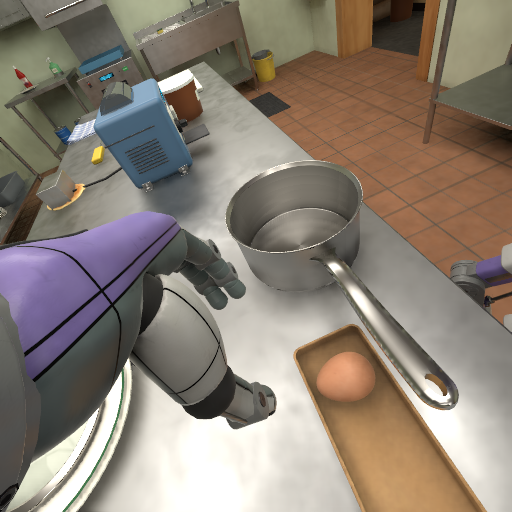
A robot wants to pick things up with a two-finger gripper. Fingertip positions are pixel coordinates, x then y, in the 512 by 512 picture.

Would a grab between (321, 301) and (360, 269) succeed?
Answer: Yes

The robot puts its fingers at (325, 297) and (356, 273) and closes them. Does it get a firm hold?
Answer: Yes

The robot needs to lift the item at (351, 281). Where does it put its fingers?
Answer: [[325, 301], [357, 273]]

